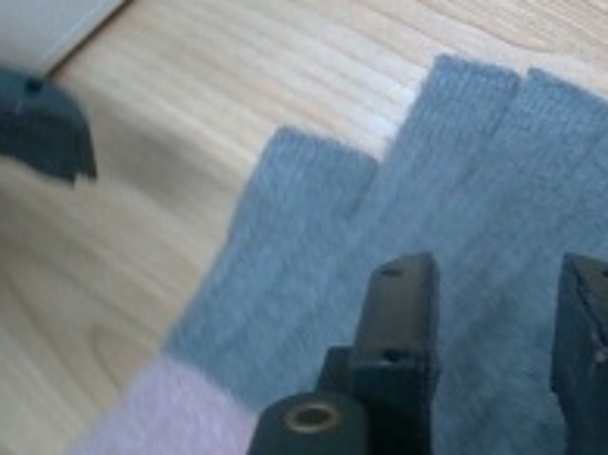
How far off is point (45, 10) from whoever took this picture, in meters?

Approx. 0.221 m

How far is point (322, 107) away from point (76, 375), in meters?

Approx. 0.093 m

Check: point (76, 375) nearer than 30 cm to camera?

Yes

